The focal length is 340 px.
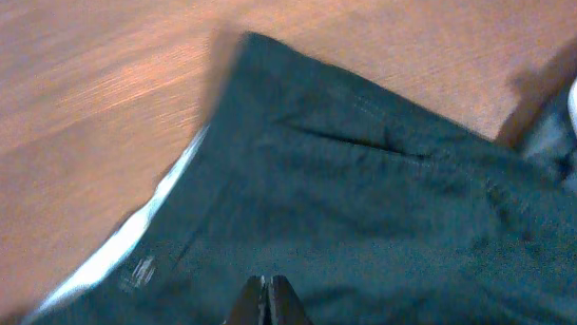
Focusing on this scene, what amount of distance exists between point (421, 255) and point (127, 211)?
25.1 centimetres

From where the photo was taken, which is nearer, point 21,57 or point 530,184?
point 530,184

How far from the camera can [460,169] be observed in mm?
266

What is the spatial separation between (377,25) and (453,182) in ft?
0.44

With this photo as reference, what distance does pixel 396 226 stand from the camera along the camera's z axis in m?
0.27

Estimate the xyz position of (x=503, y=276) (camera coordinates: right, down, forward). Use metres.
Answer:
(0.163, 0.087, 0.268)

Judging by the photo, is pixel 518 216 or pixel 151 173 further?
pixel 151 173

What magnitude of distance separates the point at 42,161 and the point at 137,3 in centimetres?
17.1

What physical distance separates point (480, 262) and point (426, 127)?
11.1 centimetres

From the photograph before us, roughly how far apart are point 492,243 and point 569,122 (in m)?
0.10

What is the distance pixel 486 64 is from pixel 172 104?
255mm

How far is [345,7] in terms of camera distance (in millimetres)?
279

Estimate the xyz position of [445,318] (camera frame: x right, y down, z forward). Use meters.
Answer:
(0.124, 0.123, 0.275)

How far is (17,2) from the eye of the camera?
304mm

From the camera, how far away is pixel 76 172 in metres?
0.30

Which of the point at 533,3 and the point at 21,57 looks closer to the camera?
the point at 533,3

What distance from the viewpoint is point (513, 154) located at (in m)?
0.26

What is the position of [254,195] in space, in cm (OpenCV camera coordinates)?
(-2.8, 2.7, 28.0)

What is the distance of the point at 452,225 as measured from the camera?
0.27m

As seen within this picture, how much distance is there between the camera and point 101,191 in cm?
30.1

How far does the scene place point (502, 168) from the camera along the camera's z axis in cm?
26.1
